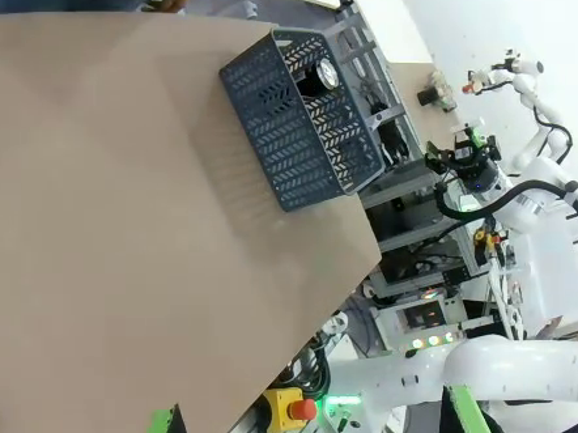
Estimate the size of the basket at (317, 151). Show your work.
Actual span: about 28.0 cm
Edges: (263, 38), (339, 196)
Span in the image = sqrt((339 - 263)^2 + (196 - 38)^2) = 175 px
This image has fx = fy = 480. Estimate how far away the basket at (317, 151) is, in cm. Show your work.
Depth = focal length * actual span / span in the image = 480 * 28.0 / 175 = 76.8 cm
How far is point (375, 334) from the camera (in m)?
2.837
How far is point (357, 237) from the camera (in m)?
1.017
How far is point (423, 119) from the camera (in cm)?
230.8
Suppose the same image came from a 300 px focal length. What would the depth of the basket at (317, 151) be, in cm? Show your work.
Depth = focal length * actual span / span in the image = 300 * 28.0 / 175 = 48.0 cm
